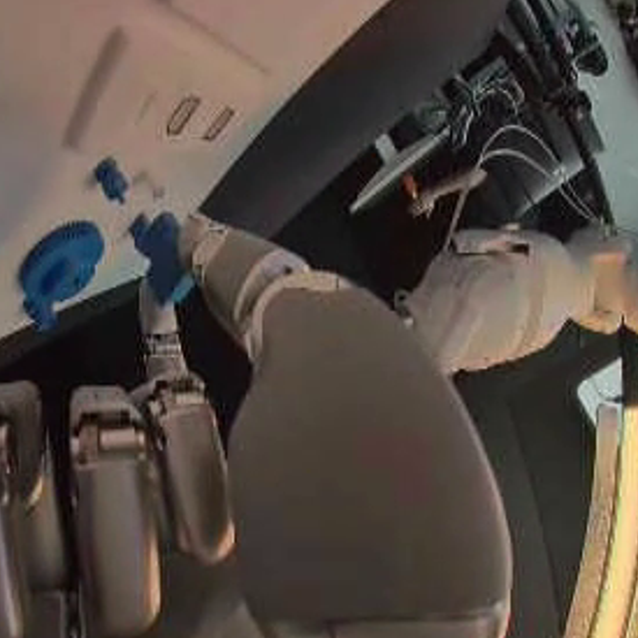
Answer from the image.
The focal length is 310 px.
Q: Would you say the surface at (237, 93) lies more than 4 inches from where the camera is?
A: Yes
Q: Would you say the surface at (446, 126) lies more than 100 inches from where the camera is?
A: No
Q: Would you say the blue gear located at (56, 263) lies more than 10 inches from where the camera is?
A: No
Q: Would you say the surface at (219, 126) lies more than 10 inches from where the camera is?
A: No
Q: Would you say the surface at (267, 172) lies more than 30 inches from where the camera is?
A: No
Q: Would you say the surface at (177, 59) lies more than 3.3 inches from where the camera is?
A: Yes
